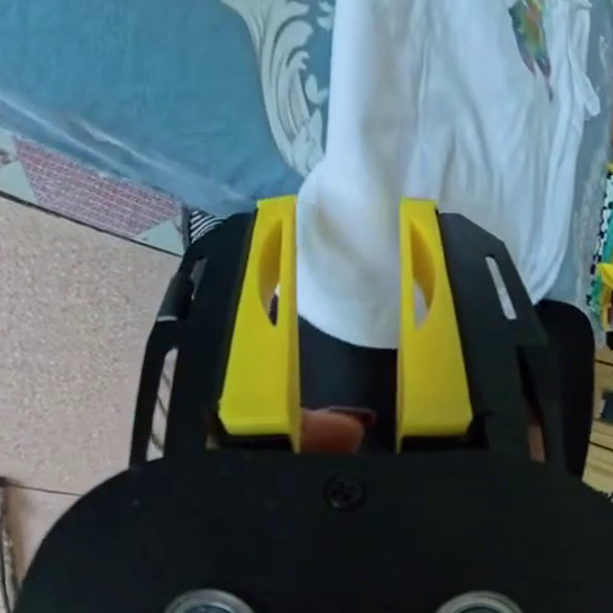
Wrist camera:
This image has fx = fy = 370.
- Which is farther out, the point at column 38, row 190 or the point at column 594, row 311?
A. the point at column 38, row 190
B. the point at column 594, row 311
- B
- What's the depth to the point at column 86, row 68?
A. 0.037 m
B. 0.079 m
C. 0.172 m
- C
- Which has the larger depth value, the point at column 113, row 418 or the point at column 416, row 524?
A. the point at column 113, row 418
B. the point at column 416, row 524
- A
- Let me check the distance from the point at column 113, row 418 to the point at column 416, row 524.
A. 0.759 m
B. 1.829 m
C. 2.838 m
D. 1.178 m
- D
